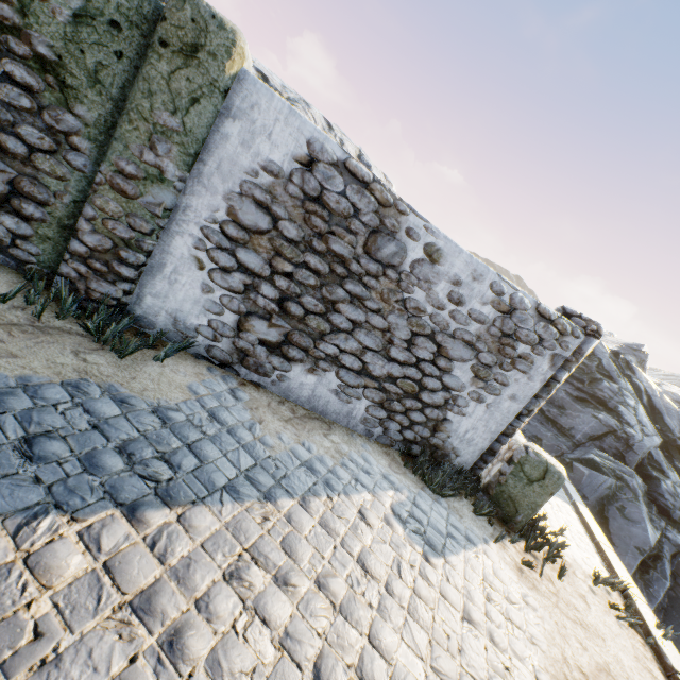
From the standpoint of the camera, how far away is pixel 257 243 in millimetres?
3908

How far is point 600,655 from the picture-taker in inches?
150

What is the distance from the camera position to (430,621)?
9.35 ft

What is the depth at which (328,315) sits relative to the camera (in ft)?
14.2

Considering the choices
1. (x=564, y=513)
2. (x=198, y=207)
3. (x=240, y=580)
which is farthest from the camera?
(x=564, y=513)

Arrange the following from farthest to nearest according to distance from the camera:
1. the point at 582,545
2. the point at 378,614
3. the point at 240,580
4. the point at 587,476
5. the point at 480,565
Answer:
the point at 587,476 → the point at 582,545 → the point at 480,565 → the point at 378,614 → the point at 240,580

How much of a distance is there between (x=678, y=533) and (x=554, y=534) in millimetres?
8135

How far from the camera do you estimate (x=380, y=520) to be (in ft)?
11.8

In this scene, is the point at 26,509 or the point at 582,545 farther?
the point at 582,545

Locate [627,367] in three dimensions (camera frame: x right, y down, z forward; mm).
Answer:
(11478, 1082, 13578)

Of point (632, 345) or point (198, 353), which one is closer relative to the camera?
point (198, 353)

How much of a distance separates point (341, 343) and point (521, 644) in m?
3.54

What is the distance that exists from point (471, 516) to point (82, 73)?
6767mm

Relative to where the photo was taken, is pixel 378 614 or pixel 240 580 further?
pixel 378 614

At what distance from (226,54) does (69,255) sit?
2.55 metres

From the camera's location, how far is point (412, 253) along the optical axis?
13.8 feet

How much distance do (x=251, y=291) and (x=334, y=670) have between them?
11.3 feet

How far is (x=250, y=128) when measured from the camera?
11.5 ft

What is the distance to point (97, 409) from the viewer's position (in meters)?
2.74

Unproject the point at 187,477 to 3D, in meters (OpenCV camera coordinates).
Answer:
(-1.20, 1.08, 2.68)

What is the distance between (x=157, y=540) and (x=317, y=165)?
3.65 metres

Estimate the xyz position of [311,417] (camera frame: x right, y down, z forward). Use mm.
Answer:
(-385, 1053, 4648)

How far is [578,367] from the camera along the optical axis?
13430 mm
